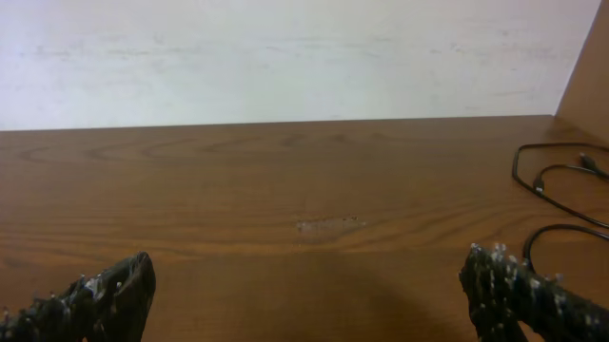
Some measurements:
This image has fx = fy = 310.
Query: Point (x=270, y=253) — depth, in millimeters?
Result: 324 mm
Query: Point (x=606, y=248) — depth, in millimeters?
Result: 321 mm
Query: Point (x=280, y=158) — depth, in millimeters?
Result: 493 mm
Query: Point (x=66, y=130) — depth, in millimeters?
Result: 593 mm
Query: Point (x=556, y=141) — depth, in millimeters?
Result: 531 mm
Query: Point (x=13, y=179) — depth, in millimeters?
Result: 451 mm
